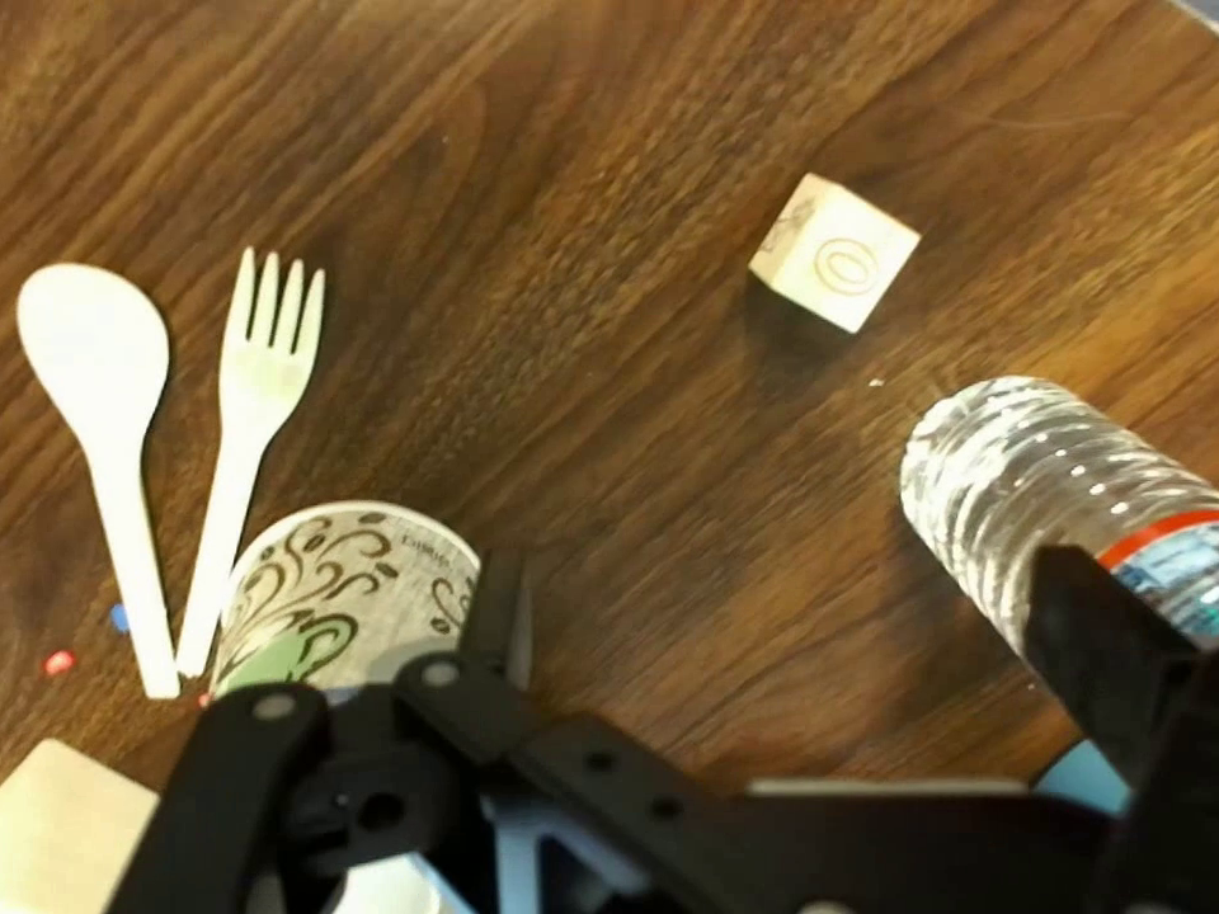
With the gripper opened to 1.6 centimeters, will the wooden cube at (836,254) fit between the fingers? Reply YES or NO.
NO.
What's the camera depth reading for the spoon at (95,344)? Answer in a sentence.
I'd estimate 25.7 centimeters.
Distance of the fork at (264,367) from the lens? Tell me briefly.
About 26.9 centimeters from the camera.
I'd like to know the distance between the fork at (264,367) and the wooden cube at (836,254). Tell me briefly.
Around 16.3 centimeters.
